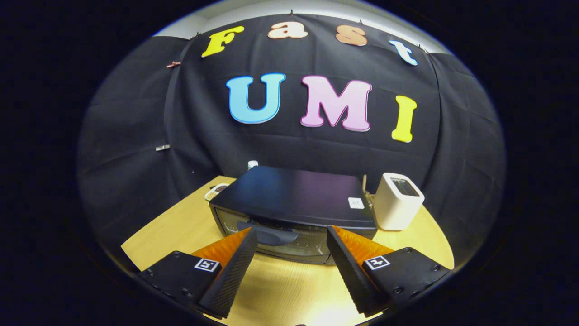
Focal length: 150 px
- Which of the toaster oven @ (294, 203) or the white box-shaped appliance @ (398, 201) is the shorter distance from the camera? Tell me briefly.
- the toaster oven
- Compared with the spot at pixel (360, 70), is the handle @ (267, 234) farther from the camera?
- Nope.
- closer to camera: the spot at pixel (229, 127) or the spot at pixel (318, 244)? Tell me briefly.
- That's the spot at pixel (318, 244).
- Estimate depth: the spot at pixel (206, 178). Tell me briefly.
- Around 0.851 m.
- Now determine: the spot at pixel (353, 160) or the spot at pixel (295, 238), which is farther from the camera? Tell me briefly.
- Looks like the spot at pixel (353, 160).
- The spot at pixel (285, 131) — depth? Tell me briefly.
- It's roughly 0.732 m from the lens.
- Distance from the spot at pixel (353, 160) to the white box-shaped appliance @ (398, 201)? Tell me briefly.
- My estimate is 0.427 m.
- how far the handle @ (267, 234) from the toaster oven @ (294, 203)
Tell me briefly.
- About 0.082 m, straight-line.
